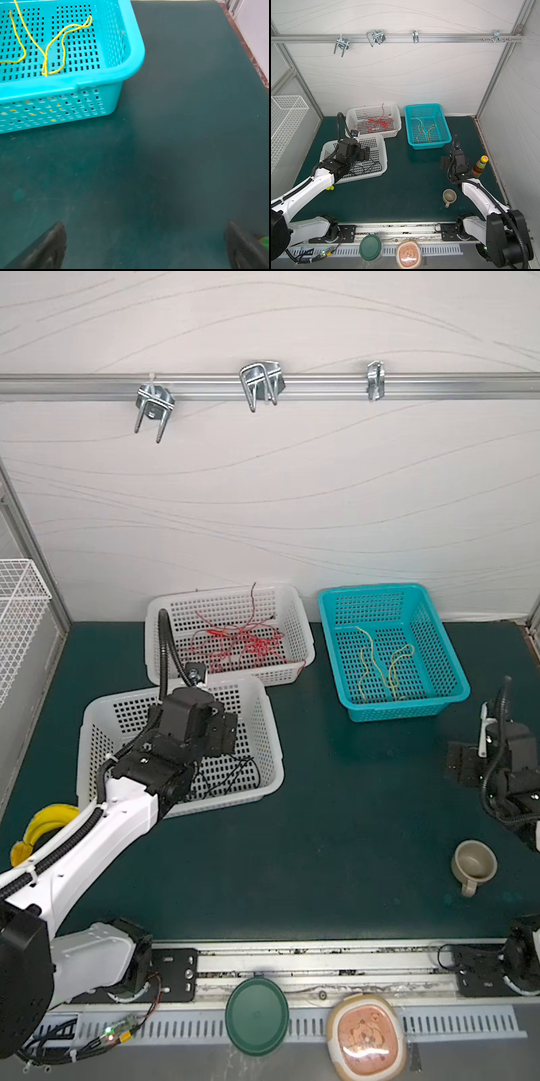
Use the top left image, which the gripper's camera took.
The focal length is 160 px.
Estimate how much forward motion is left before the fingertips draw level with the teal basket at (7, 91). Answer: Roughly 2.4in ahead of the tips.
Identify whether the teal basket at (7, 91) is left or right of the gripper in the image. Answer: From what I can see, left.
